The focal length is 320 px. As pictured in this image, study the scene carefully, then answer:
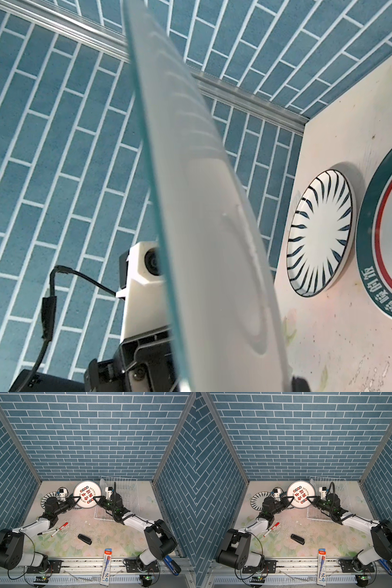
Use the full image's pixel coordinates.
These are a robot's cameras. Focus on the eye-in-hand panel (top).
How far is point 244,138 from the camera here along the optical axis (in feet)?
2.514

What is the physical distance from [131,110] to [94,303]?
1.232 feet

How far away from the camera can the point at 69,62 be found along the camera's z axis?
0.739 m

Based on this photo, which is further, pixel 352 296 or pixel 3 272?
pixel 3 272

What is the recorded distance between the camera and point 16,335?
646 mm

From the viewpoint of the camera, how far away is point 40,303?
65.9 cm

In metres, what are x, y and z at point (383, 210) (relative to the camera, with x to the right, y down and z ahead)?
(0.222, 0.015, 0.337)

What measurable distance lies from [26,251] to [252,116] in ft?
1.738

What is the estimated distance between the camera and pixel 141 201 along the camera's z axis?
711 millimetres

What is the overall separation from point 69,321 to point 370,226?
0.568 metres

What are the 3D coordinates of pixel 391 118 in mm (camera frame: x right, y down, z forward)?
(276, -104, 407)

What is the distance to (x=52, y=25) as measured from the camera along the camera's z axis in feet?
2.405

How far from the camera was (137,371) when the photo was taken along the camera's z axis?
19.4 cm

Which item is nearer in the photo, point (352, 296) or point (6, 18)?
point (352, 296)

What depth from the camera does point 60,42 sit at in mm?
743

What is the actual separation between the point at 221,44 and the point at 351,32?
24.8cm

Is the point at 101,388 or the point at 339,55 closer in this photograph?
the point at 101,388
